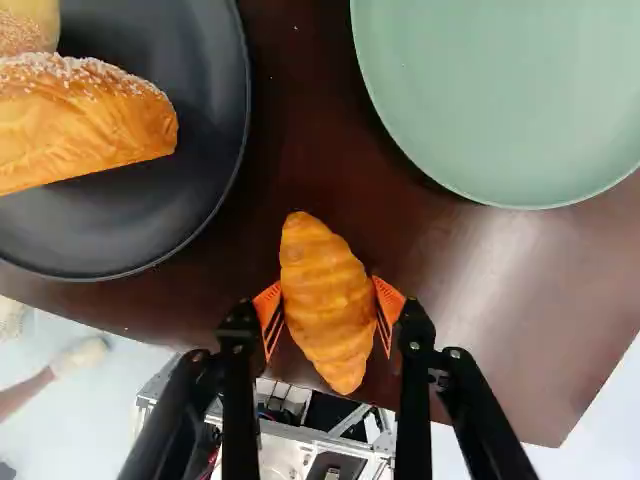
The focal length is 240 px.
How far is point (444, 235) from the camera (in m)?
0.192
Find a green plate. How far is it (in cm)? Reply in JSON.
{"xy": [510, 97], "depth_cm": 16.5}
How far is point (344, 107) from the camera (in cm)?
16.9
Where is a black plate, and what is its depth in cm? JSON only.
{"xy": [110, 224], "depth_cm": 17.4}
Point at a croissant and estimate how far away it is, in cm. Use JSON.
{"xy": [327, 289], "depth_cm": 14.7}
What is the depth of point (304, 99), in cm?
16.7
